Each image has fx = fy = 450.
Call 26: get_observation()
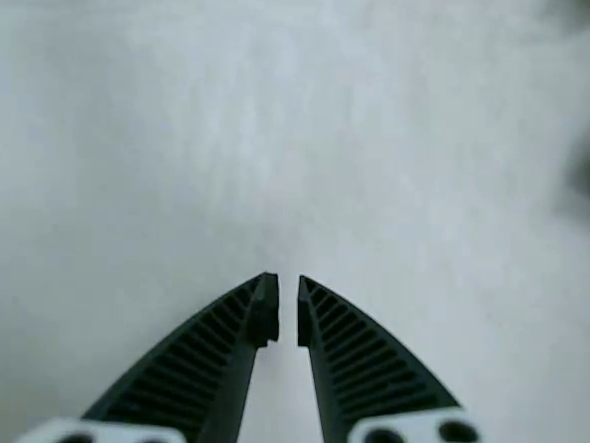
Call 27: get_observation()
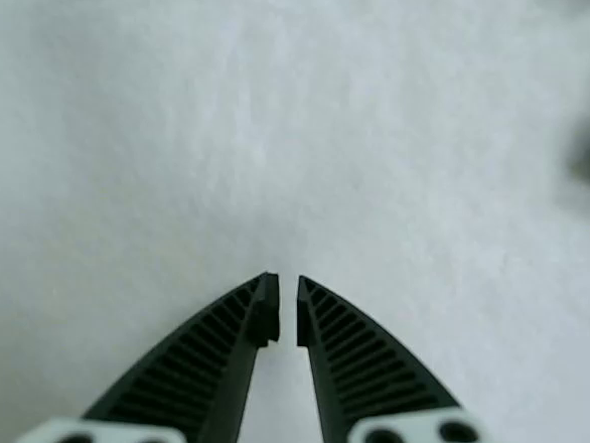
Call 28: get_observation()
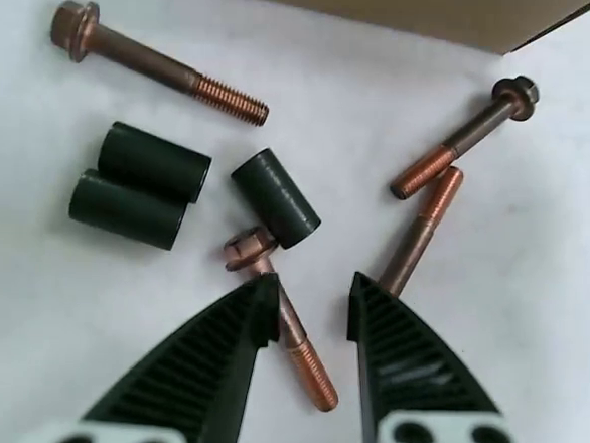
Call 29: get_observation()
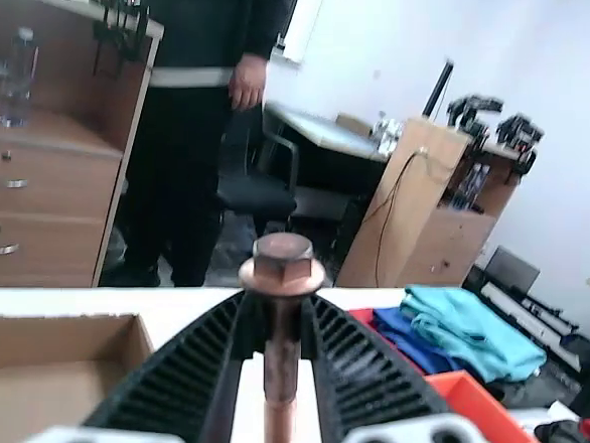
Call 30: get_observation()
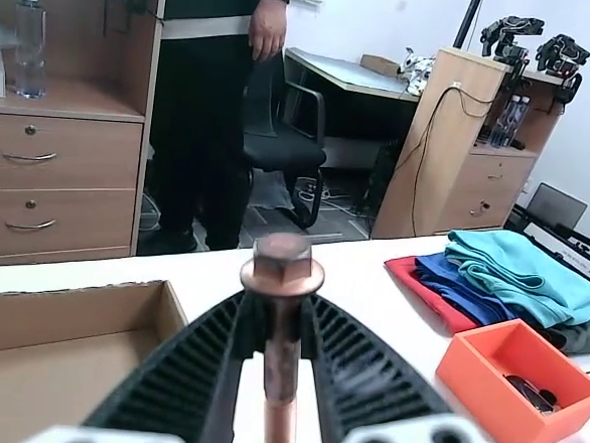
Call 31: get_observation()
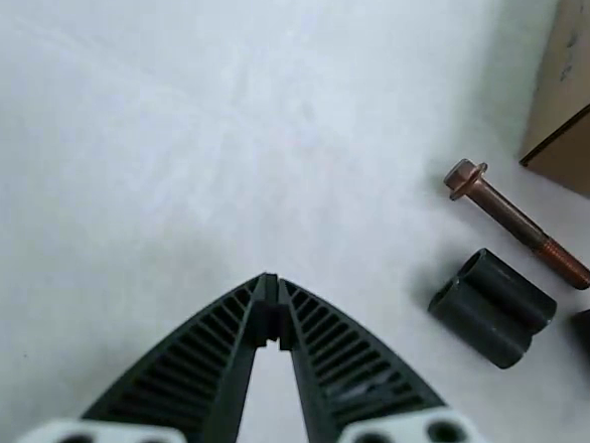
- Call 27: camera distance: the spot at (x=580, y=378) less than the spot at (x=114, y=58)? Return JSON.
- {"estimate": true}
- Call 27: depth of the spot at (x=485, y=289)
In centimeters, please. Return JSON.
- {"estimate_cm": 13.0}
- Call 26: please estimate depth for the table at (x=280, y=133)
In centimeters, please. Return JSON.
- {"estimate_cm": 14.2}
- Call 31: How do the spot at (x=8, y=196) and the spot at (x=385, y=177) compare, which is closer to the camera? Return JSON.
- {"estimate": "spot at (x=8, y=196)"}
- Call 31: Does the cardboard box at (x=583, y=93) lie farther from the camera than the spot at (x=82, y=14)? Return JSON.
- {"estimate": false}
